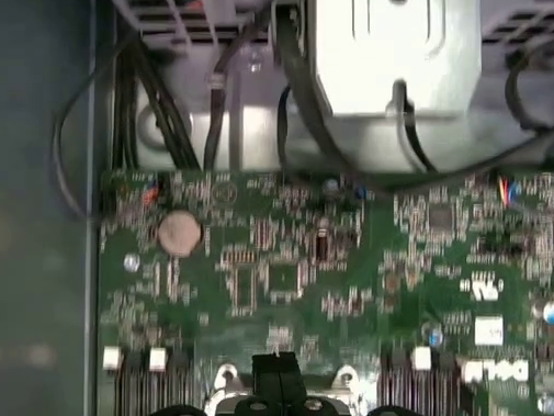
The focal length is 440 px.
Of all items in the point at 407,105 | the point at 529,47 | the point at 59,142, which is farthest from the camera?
the point at 529,47

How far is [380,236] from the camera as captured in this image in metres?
0.209

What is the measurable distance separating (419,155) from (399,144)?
14 mm

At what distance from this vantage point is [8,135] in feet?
0.445

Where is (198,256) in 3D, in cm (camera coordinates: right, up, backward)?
(-3.8, -2.3, -20.6)

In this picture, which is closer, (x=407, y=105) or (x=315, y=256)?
(x=407, y=105)

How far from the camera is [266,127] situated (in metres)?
0.222

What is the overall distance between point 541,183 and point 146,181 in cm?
18.7

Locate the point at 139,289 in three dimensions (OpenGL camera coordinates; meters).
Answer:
(-0.066, -0.039, -0.206)

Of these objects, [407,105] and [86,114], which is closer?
[407,105]

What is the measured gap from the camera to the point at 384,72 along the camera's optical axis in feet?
0.415

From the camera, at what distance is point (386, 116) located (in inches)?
5.10

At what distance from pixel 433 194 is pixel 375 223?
0.101 ft

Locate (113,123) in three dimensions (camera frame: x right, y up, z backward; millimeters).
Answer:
(-85, 44, -220)

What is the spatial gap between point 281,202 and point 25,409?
0.428ft

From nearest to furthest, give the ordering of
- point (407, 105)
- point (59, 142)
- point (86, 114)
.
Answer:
point (407, 105) < point (59, 142) < point (86, 114)

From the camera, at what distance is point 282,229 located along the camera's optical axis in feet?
0.681

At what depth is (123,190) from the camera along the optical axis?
20.5 centimetres

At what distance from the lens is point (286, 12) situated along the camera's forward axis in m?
0.149

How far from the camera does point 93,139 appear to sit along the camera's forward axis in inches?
7.94

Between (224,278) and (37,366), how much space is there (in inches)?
3.33

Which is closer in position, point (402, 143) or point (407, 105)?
point (407, 105)

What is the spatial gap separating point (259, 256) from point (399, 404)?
0.310ft
